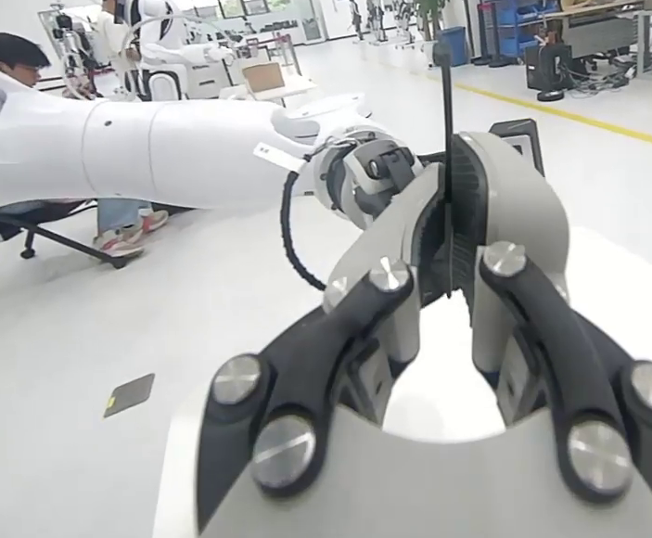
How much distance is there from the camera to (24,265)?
292.9 centimetres

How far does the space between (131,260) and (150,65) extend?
1.11 metres

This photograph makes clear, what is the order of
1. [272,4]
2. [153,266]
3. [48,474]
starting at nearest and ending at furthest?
[48,474], [153,266], [272,4]

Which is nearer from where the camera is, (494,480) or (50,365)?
(494,480)

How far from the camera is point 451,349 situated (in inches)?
19.31

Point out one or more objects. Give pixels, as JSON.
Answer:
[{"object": "zip tie", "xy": [446, 110]}]

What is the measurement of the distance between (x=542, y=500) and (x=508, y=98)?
4.07 metres

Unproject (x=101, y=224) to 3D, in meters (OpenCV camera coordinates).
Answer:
(-1.162, -0.302, 2.689)

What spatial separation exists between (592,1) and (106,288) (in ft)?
14.04

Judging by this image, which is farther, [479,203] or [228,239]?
[228,239]

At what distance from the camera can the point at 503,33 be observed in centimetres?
436.0

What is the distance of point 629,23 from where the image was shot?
9.394 ft

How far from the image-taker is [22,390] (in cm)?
198.4

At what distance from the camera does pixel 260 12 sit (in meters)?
6.33

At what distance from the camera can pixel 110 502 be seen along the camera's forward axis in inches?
57.55

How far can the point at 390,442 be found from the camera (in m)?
0.07

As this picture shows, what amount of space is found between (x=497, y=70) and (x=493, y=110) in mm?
1588

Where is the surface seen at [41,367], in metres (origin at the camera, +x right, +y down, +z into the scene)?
(-1.003, 0.307, 2.065)
